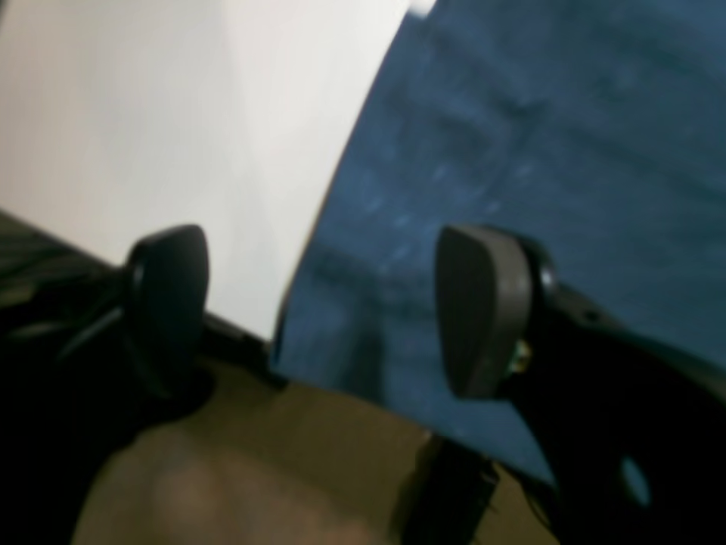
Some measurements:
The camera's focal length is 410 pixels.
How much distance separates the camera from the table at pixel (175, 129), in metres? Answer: 0.177 metres
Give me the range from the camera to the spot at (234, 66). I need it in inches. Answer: 6.9 inches
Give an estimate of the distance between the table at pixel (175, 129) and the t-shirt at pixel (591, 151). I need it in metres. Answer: 0.177 metres
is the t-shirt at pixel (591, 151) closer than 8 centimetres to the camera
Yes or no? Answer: no
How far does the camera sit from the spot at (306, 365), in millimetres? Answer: 177 millimetres
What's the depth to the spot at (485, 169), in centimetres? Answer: 17.6 centimetres
